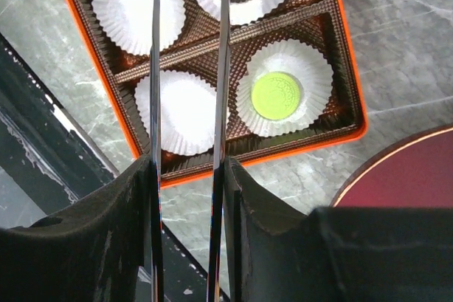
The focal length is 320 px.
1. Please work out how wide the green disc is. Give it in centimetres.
4.5
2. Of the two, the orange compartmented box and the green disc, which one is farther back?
green disc
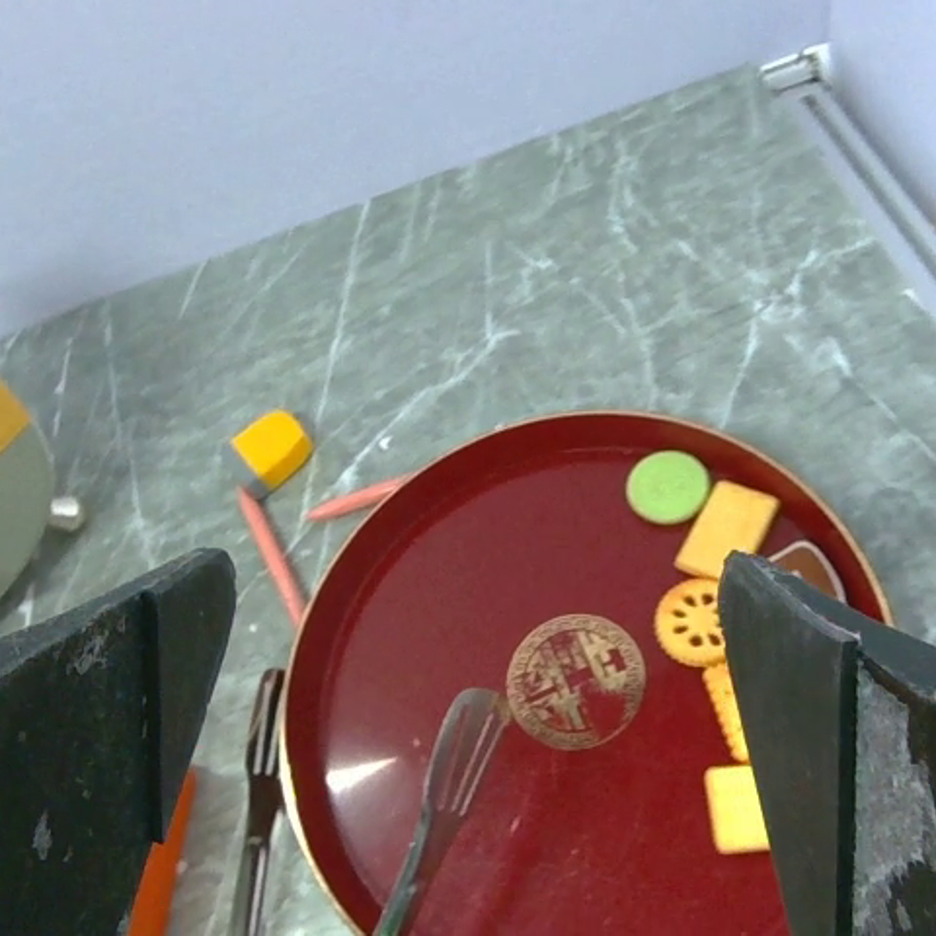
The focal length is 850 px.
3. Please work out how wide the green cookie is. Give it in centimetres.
4.5
